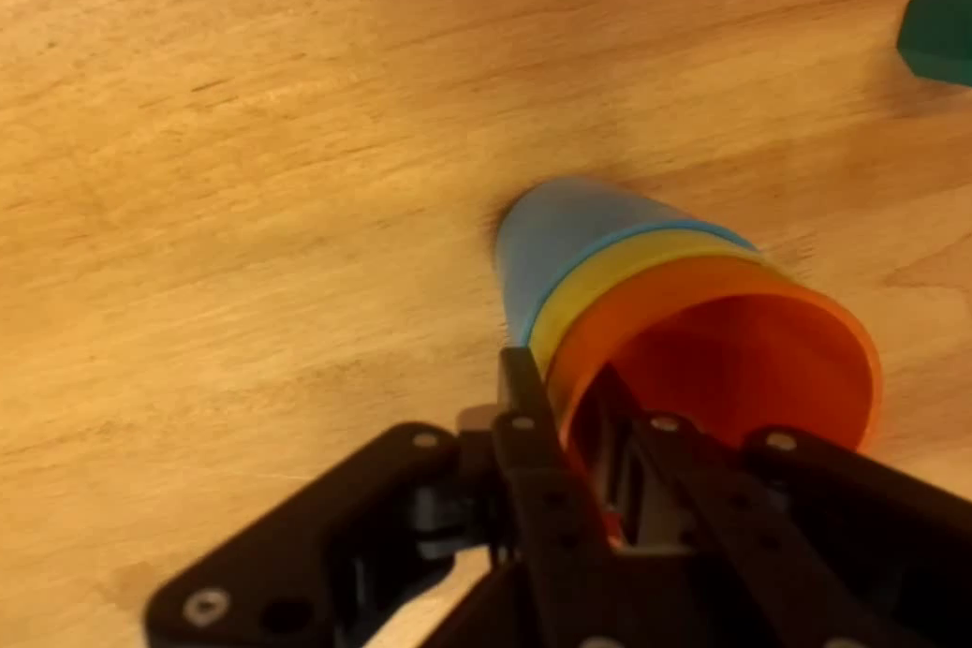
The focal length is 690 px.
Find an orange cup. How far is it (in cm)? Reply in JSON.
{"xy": [736, 349], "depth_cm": 20.1}
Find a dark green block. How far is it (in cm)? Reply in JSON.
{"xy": [961, 28], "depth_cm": 22.3}
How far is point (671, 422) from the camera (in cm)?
12.9
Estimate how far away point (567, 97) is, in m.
0.24
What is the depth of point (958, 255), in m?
0.29
